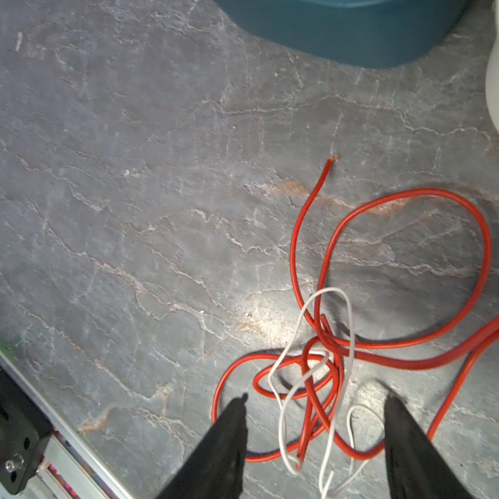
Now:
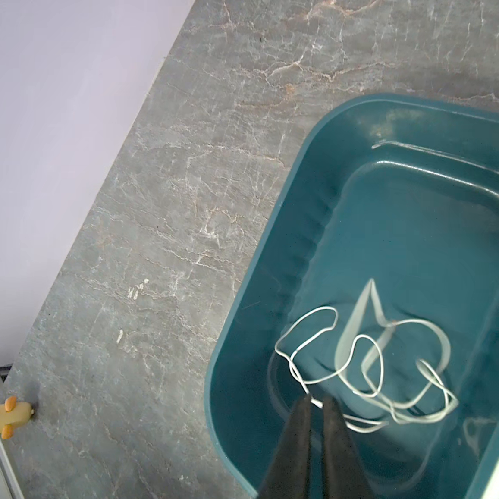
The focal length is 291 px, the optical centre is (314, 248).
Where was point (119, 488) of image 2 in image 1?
[50, 218]
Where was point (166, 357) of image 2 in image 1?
[86, 40]
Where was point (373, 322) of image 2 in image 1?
out of view
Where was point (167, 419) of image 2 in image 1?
[99, 115]
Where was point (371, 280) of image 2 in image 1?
out of view
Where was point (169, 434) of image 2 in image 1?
[104, 130]
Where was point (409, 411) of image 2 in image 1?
out of view
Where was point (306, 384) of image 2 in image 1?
out of view
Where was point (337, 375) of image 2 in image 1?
out of view
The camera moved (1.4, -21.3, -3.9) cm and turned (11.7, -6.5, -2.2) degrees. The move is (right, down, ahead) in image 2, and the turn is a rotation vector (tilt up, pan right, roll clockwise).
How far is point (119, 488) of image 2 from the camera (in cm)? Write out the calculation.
Same point in image 1: (50, 218)
Lens distortion: small, but non-square pixels can throw off triangulation
Depth ≈ 30.1 cm
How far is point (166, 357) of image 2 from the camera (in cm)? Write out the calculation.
Same point in image 1: (86, 40)
Lens distortion: small, but non-square pixels can throw off triangulation
Depth ≈ 30.6 cm
